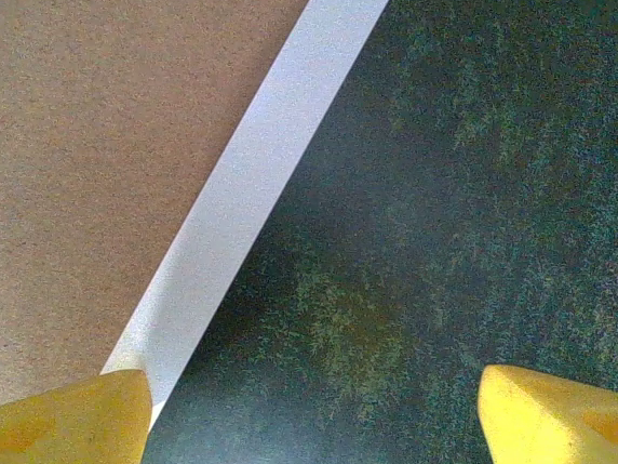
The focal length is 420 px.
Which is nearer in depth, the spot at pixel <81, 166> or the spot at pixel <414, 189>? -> spot at pixel <81, 166>
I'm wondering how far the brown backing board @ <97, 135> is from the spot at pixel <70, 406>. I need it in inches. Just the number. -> 2.1
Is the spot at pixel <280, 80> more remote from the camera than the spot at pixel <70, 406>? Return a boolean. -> true
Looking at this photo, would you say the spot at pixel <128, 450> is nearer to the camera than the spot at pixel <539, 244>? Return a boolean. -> true
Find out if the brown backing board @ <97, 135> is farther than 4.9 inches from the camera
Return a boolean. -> false
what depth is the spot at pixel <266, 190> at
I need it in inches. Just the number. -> 3.9
